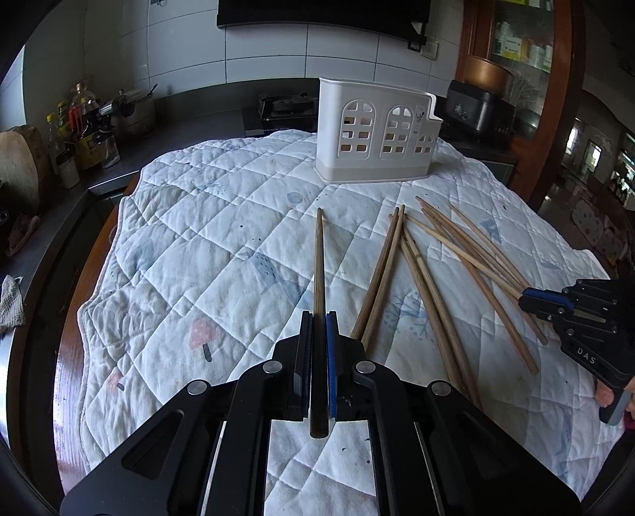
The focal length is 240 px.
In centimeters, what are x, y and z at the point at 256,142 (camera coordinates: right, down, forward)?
(-12.7, -22.8, 44.0)

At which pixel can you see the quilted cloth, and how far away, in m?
(199, 246), 0.228 m

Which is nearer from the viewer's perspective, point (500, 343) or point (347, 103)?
point (500, 343)

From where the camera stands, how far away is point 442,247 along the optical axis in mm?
251

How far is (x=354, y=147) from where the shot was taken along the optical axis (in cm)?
29.9

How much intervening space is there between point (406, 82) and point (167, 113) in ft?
3.63

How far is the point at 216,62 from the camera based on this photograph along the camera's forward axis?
66.6cm

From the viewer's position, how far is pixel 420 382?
0.475 feet

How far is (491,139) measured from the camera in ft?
2.47

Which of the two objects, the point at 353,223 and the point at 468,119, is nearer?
the point at 353,223

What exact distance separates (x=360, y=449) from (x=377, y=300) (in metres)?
0.11

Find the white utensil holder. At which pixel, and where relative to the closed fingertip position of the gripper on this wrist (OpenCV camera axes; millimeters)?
(377, 135), offset (76, -196, 161)

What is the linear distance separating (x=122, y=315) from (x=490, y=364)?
0.32 m

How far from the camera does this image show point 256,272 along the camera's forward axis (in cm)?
20.9

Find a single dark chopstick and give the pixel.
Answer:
(318, 262)

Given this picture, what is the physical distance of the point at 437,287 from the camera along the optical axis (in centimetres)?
20.6

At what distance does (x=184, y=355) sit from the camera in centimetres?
14.9

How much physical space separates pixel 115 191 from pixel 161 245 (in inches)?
16.26

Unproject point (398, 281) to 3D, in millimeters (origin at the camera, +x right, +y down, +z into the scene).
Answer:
(69, 22, 210)

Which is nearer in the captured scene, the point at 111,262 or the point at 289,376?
the point at 289,376
